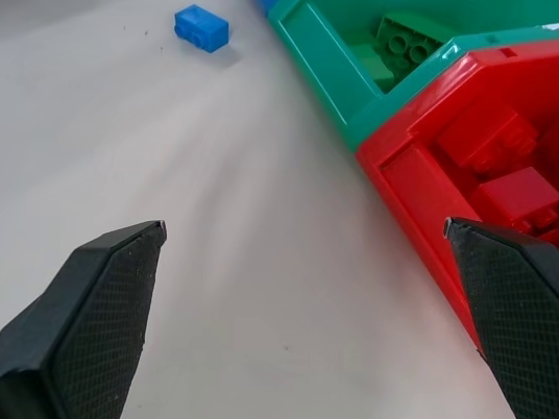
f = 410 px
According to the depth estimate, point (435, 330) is 18 cm from the camera.
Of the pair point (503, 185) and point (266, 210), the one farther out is point (266, 210).
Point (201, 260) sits 19 cm from the camera.
